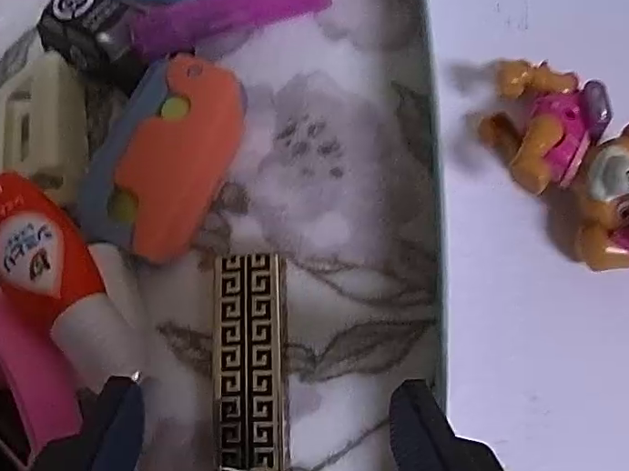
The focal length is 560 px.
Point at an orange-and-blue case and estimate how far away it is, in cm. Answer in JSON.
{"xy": [170, 156], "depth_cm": 17.7}
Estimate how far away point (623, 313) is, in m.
0.154
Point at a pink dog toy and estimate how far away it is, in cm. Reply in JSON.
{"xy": [589, 165], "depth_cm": 14.5}
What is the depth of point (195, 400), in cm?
17.1
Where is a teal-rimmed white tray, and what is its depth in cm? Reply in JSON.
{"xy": [615, 405], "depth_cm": 14.5}
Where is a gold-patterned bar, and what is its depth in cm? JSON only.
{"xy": [252, 384], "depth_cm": 15.5}
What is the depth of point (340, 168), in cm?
18.9
